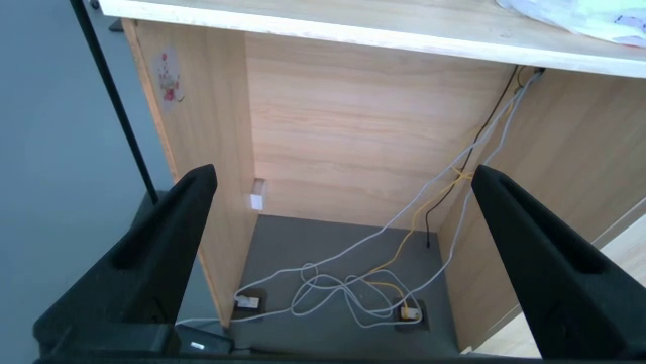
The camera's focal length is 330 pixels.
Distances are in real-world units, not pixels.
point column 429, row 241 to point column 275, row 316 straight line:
66 centimeters
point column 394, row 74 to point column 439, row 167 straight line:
39 centimeters
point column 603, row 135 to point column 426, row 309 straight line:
77 centimeters
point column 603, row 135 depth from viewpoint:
65 centimeters
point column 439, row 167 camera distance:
116 centimeters
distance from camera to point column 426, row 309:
119 centimeters
